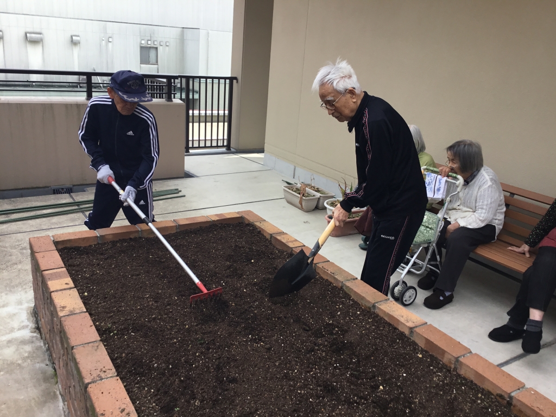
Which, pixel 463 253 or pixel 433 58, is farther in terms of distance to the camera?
pixel 433 58

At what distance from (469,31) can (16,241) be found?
4778 mm

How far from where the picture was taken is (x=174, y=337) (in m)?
2.13

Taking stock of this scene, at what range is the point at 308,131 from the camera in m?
6.50

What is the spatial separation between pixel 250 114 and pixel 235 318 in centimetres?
645

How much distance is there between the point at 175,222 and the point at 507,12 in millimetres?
3421

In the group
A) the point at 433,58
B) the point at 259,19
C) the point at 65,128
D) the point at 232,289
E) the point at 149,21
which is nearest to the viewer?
the point at 232,289

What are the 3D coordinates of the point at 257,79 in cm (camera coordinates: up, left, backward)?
(243, 39, -812)

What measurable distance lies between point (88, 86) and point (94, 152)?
276cm

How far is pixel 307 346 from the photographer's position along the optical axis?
2.14 m

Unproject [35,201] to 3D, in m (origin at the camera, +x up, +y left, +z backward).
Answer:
(0.09, 2.93, -5.21)

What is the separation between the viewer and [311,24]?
6195 millimetres

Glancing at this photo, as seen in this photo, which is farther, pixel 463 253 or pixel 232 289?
pixel 463 253

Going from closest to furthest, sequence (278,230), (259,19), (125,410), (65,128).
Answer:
(125,410) < (278,230) < (65,128) < (259,19)

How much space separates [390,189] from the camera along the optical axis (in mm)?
2486

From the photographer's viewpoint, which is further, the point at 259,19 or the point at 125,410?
the point at 259,19

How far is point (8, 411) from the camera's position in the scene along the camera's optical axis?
225 centimetres

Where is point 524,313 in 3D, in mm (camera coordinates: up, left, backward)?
(-725, -1709, -2988)

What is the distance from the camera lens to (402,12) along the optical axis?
4.84m

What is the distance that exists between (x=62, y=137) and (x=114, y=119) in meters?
2.74

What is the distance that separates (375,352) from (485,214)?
1870 millimetres

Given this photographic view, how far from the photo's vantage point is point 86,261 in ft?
9.04

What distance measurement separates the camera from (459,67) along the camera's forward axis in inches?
168
